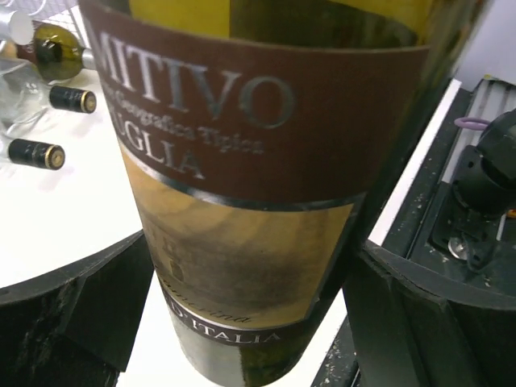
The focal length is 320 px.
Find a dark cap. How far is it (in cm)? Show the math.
Position in the image: (24, 152)
Edges: (34, 166), (38, 142)
Apparent span = sqrt((38 - 34)^2 + (166 - 142)^2) = 24 px
Real span: about 2.7 cm
Depth = focal length * real span / apparent span = 320 * 2.7 / 24 = 36.0 cm
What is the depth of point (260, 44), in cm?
4.3
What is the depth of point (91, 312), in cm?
9.2
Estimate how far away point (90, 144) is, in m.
0.426
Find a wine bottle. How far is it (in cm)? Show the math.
Position in the image: (56, 52)
Edges: (39, 71), (63, 27)
Apparent span = sqrt((63 - 39)^2 + (71 - 27)^2) = 50 px
Real span: about 7.2 cm
Depth = focal length * real span / apparent span = 320 * 7.2 / 50 = 46.1 cm
